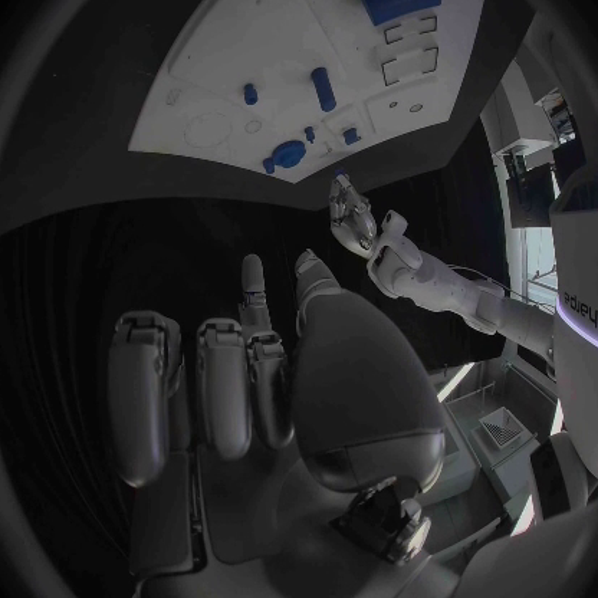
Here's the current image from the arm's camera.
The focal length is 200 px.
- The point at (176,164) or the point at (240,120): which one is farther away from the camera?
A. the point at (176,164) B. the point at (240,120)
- A
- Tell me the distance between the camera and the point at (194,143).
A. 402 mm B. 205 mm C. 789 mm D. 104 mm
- B
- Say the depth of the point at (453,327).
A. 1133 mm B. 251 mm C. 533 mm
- A
